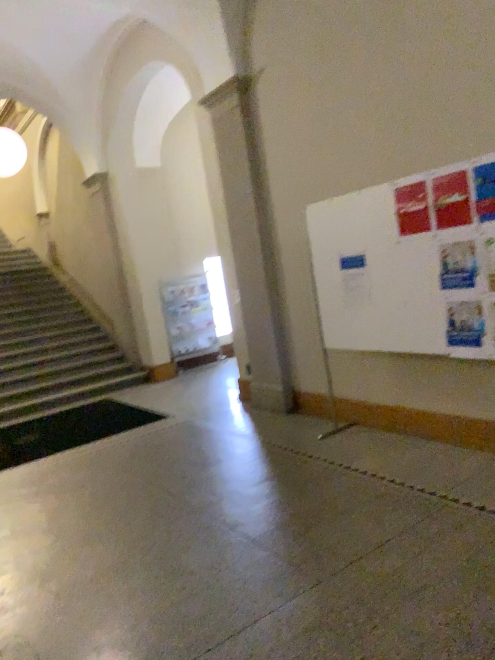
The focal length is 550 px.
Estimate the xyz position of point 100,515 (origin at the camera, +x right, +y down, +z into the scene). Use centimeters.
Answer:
(-96, 127, 359)

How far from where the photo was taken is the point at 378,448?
13.3 ft

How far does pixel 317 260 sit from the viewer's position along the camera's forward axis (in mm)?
4613

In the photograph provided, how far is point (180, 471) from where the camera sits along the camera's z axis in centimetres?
418

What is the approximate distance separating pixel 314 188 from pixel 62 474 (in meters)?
3.24

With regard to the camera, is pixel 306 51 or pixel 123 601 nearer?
pixel 123 601

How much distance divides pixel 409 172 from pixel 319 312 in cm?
135

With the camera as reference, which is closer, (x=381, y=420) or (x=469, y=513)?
(x=469, y=513)

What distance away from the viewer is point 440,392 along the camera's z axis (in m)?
4.09

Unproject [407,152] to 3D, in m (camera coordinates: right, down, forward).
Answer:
(1.16, -1.23, 3.95)

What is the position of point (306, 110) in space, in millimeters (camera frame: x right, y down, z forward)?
(519, -1816, 4684)

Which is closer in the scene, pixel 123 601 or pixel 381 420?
pixel 123 601

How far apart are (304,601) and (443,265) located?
7.30 feet

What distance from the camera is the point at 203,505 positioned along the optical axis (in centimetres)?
353

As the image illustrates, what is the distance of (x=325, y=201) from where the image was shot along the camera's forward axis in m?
4.45

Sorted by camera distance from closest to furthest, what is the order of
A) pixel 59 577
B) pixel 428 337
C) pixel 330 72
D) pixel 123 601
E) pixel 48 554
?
pixel 123 601 → pixel 59 577 → pixel 48 554 → pixel 428 337 → pixel 330 72

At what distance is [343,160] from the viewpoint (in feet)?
14.7

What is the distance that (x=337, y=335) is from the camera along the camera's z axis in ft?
14.9

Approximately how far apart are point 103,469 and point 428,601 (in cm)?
293

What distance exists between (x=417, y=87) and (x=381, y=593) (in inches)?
125

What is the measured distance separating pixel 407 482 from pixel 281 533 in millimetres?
913

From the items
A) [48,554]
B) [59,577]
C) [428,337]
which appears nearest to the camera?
[59,577]

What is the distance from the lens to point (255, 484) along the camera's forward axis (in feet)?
12.3
